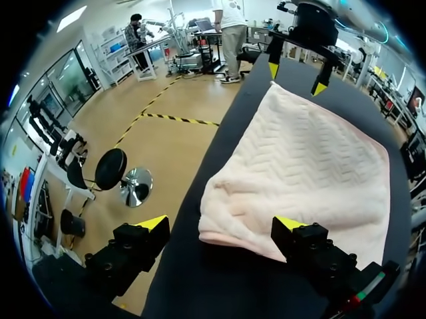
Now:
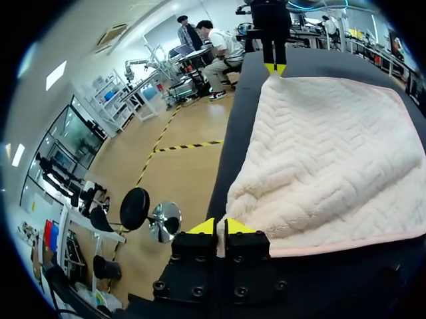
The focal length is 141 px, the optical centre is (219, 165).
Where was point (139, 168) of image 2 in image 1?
[123, 128]
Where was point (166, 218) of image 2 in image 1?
[137, 183]
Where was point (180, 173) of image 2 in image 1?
[161, 143]
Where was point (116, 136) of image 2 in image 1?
[109, 89]
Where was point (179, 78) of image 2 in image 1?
[189, 49]
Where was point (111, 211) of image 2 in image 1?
[87, 165]
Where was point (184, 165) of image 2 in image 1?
[167, 136]
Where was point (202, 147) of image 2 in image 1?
[189, 123]
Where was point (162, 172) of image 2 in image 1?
[145, 137]
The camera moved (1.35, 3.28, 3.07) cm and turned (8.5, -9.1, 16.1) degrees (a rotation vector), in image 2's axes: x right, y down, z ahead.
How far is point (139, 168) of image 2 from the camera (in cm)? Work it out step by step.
In image 1: (123, 128)
Lens distortion: too large to triangulate
Depth by eye ~ 172.5 cm
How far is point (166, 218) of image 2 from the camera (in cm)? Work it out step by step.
In image 1: (137, 183)
Lens distortion: too large to triangulate
Depth by eye ~ 109.7 cm
